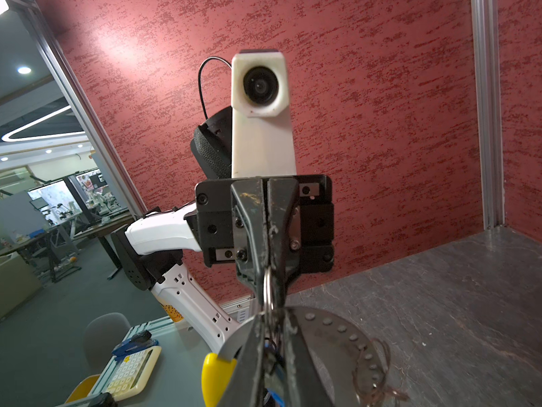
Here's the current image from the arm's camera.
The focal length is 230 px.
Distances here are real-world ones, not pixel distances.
Point [416, 162] lies at a distance from point [87, 18] of about 93.7 cm.
The scene depth at point [487, 306] is 50.4 cm.
Measured from the camera, point [87, 18] is 54.7 cm away.
The segment joining point [343, 73] and point [423, 376] has a length of 64.8 cm.
